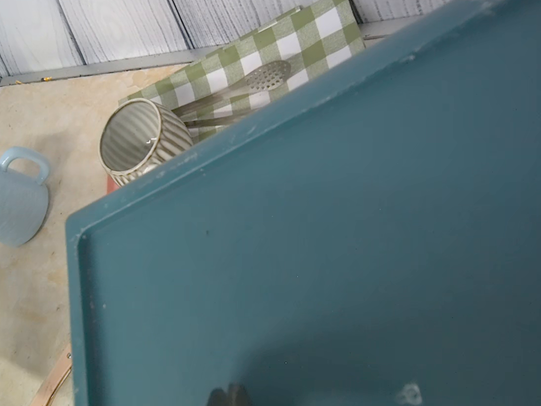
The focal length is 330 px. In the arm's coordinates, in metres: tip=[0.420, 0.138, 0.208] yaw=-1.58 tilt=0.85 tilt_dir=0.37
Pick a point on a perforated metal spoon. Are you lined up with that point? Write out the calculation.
Perforated metal spoon: at (268, 74)
Going straight down, the gripper lands at: (240, 383)
Gap right in the image: about -0.056 m (measured parallel to the ground, though from here the point appears right of the landing spot)
Gap up in the image: about 0.275 m
Image right, in the arm's axes = (cos(yaw), sin(yaw)) = (cos(-1.58), sin(-1.58)) = (-0.009, -1.000)
Image up, in the arm's axes = (-sin(yaw), cos(yaw)) = (1.000, -0.009)
Move = gap right * image right + gap up * image up = -0.056 * (-0.009, -1.000) + 0.275 * (1.000, -0.009) = (0.276, 0.054) m
Goal = tip + move = (0.420, 0.138) + (0.276, 0.054) = (0.696, 0.192) m
Length of the move = sqrt(0.276^2 + 0.054^2) = 0.281 m
Lined up (within 0.02 m)? 0.281 >= 0.02, so no
